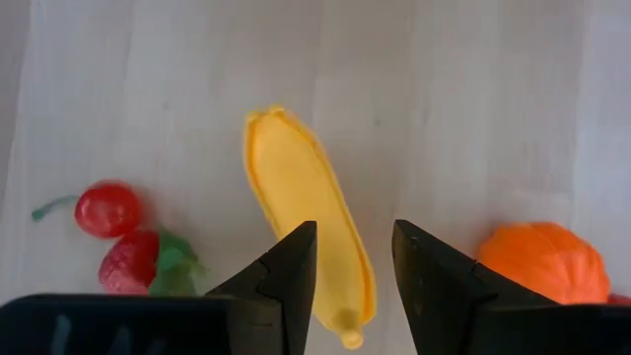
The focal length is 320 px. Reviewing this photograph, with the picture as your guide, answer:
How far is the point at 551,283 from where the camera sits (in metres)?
0.127

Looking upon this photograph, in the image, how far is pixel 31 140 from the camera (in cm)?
14.4

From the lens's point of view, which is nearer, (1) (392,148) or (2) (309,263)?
(2) (309,263)

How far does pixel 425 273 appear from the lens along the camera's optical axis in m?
0.075

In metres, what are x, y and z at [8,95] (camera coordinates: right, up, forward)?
(-0.141, 0.039, 0.144)

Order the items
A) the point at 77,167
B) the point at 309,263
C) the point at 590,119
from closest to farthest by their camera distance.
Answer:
1. the point at 309,263
2. the point at 77,167
3. the point at 590,119

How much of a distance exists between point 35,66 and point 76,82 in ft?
0.062

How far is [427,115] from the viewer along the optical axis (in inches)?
6.32

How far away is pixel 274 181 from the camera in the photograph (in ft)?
0.392

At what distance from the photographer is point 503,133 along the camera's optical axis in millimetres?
164

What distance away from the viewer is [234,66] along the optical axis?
153 mm

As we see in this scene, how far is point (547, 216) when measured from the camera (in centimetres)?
16.3

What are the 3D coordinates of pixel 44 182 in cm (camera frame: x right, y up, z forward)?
(-12.5, -0.1, 14.4)

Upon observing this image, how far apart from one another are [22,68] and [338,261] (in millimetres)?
167

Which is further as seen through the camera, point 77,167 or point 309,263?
point 77,167

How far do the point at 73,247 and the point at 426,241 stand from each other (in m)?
0.153

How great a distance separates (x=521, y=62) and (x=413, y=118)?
2.62 inches
